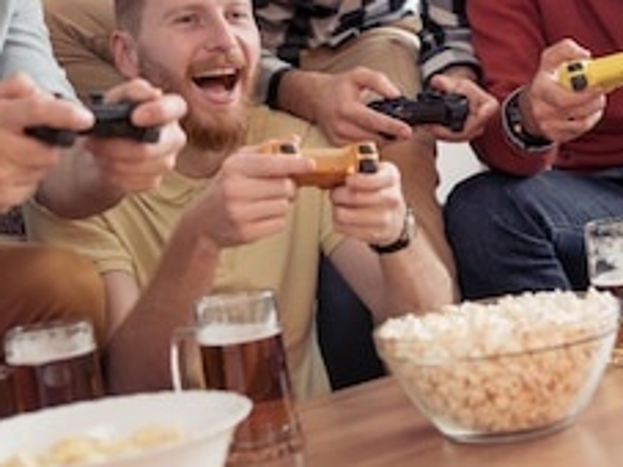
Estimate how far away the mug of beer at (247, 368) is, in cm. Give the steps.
Opposite edges: (213, 293), (248, 462)
True span ≈ 14.9 cm
Apparent span = √((248 − 213)² + (462 − 293)²) = 173 px
Focal length ≈ 1290 px
Depth = focal length × true span ÷ apparent span = 1290 × 14.9 ÷ 173 = 111.1 cm
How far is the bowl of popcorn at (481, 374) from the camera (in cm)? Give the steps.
Opposite edges: (379, 355), (619, 319)
True span ≈ 19.2 cm
Apparent span = √((619 − 379)² + (355 − 319)²) = 243 px
Depth = focal length × true span ÷ apparent span = 1290 × 19.2 ÷ 243 = 101.9 cm
